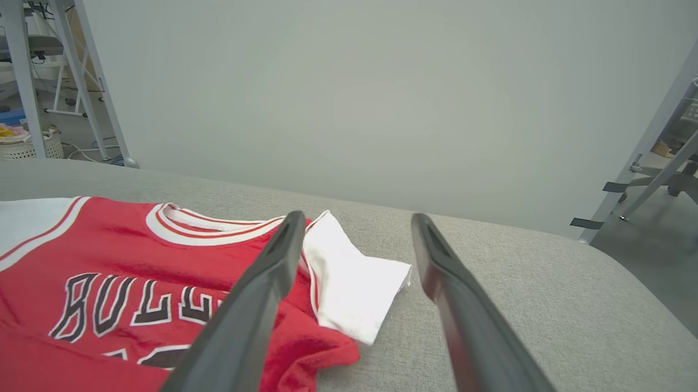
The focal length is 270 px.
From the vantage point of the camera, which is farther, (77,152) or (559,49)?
(77,152)

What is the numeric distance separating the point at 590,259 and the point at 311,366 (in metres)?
0.399

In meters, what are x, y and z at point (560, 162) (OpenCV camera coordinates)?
(0.422, -0.064, 0.523)

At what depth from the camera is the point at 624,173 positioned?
0.507m

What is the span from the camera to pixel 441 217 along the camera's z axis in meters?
0.412

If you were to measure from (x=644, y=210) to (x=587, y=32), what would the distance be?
61.65 inches

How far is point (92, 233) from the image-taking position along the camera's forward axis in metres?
0.268

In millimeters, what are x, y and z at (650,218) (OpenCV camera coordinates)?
(1552, 120, 1305)

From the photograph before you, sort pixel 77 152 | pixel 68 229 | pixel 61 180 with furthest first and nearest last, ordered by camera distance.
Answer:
pixel 77 152 > pixel 61 180 > pixel 68 229

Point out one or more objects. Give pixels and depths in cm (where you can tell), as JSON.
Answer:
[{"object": "white basket", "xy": [22, 144]}, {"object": "garment", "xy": [109, 283], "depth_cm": 21.0}]

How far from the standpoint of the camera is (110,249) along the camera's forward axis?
253 millimetres

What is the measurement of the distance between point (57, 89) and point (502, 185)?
9.553 ft

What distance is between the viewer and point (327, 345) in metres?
0.175

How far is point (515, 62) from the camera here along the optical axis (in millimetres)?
458

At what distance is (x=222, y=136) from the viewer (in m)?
0.649

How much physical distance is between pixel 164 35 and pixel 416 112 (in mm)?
554

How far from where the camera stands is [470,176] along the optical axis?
0.576m

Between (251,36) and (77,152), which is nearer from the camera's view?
(251,36)
